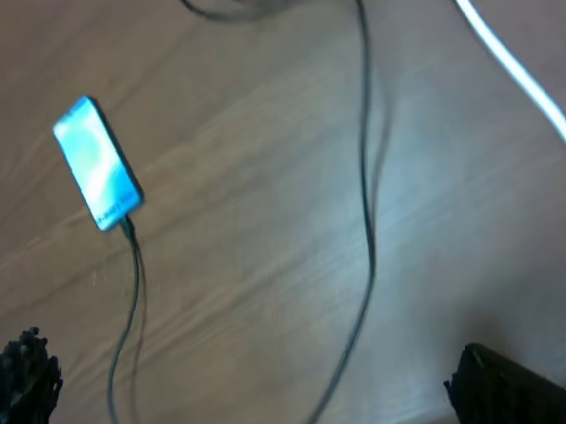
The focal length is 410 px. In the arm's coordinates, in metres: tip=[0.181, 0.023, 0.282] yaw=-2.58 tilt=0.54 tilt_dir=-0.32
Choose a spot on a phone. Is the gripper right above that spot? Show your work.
Phone: pixel (109, 186)
Where the gripper would land: (378, 246)
Error right in the picture ≈ -0.311 m
Error up in the picture ≈ 0.058 m
Picture right, in the arm's axes = (cos(yaw), sin(yaw)) = (cos(-2.58), sin(-2.58)) = (-0.846, -0.533)
Picture up, in the arm's axes = (-sin(yaw), cos(yaw)) = (0.533, -0.846)
Move = error right × picture right + error up × picture up = -0.311 × (-0.846, -0.533) + 0.058 × (0.533, -0.846) = (0.294, 0.117) m
Goal = tip + move = (0.181, 0.023) + (0.294, 0.117) = (0.475, 0.140) m
Distance to move = √(0.294² + 0.117²) = 0.316 m
Lined up (within 0.02 m)? 0.316 ≥ 0.02, so no
